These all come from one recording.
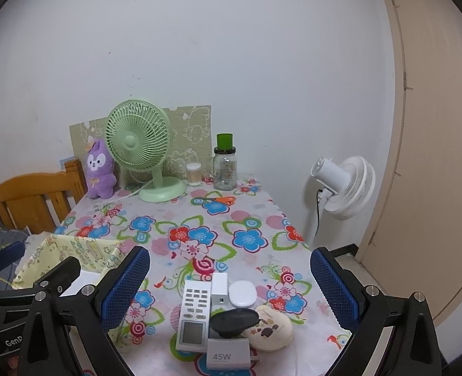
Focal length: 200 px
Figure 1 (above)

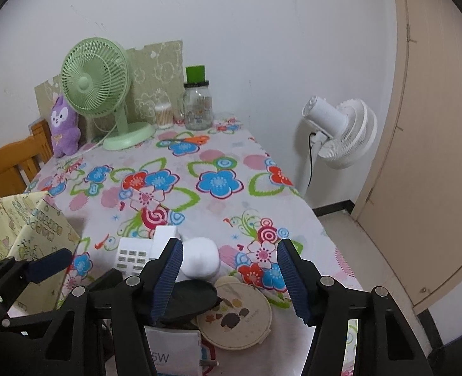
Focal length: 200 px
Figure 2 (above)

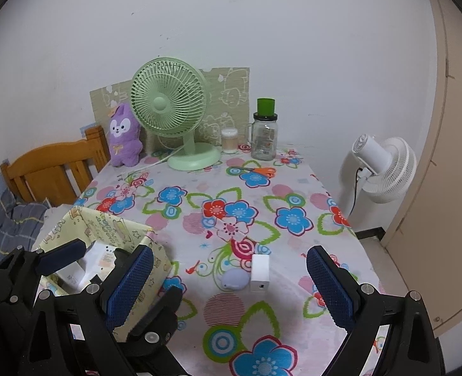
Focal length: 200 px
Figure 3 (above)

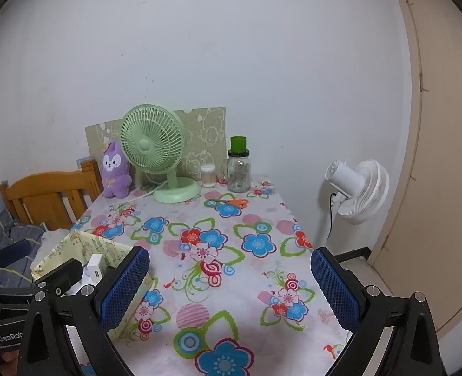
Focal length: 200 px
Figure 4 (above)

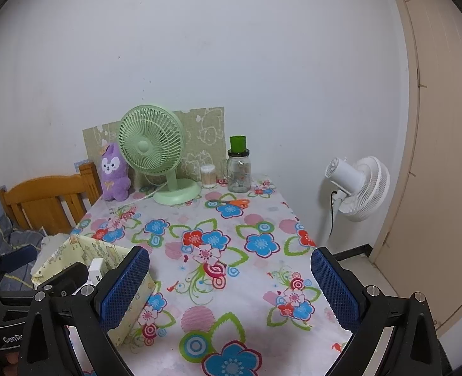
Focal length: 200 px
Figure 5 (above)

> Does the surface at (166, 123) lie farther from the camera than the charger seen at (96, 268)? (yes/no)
yes
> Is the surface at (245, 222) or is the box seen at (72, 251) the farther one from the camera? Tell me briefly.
The surface at (245, 222) is more distant.
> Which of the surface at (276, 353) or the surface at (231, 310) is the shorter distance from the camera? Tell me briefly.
Should be the surface at (276, 353).
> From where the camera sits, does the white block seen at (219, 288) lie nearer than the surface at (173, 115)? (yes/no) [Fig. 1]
yes
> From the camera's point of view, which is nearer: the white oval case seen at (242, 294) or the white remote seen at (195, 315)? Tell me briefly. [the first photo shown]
the white remote
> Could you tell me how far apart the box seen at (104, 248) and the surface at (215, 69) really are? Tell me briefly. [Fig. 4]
About 65.4 centimeters.
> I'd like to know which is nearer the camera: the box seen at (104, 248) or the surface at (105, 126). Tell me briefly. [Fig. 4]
The closer one is the box seen at (104, 248).
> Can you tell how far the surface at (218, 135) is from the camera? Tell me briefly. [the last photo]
It's roughly 72.2 centimeters from the lens.
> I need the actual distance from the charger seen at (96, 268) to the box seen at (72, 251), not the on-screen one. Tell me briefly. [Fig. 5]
11.1 centimeters
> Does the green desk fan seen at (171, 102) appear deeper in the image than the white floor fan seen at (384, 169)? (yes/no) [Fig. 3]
no
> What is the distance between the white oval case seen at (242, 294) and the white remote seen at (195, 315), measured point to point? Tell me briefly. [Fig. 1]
The distance is about 8.6 centimeters.
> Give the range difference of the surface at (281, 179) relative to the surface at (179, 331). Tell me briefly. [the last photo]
The gap is 58.5 centimeters.
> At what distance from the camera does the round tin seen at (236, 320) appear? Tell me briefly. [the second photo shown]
About 15.5 centimeters.
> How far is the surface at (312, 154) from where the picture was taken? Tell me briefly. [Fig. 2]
Close to 67.9 centimeters.
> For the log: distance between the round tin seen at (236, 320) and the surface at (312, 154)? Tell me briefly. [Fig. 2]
Roughly 65.4 centimeters.
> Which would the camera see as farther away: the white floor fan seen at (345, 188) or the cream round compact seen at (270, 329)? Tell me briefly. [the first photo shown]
The white floor fan.
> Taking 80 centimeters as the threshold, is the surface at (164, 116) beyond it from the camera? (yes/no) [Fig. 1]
no
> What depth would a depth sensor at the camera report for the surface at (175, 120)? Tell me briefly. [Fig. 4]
Approximately 48.4 centimeters.
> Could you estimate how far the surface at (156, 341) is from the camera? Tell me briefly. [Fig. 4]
22.4 centimeters from the camera.
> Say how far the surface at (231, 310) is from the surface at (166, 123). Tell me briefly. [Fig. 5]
It comes to 45.5 centimeters.
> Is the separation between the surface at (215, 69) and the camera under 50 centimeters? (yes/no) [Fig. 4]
no
